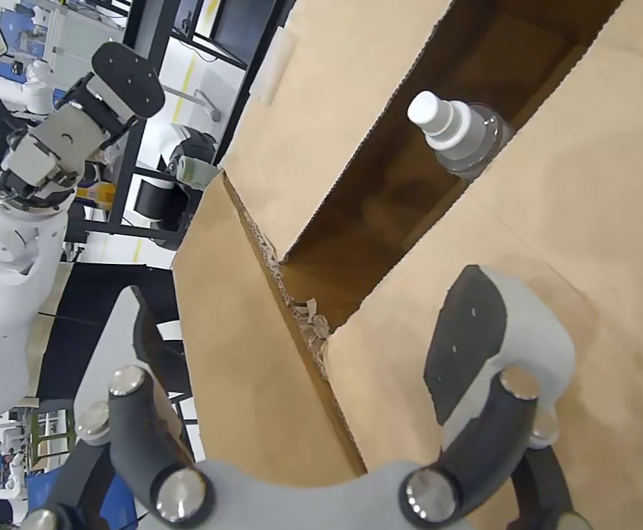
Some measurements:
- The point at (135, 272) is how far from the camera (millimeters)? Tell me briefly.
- The estimated depth of the point at (135, 272) from the camera is 879 millimeters.
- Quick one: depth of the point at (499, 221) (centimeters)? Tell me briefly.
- The z-distance from the camera to the point at (499, 221) is 12 centimeters.
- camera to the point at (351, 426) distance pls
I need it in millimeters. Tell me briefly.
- The point at (351, 426) appears at a camera distance of 168 millimeters.
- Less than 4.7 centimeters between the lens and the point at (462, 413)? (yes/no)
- No.
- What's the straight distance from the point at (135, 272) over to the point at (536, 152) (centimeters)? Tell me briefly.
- The straight-line distance between the point at (135, 272) and the point at (536, 152) is 96 centimeters.
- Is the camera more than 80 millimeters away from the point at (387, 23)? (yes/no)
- Yes.
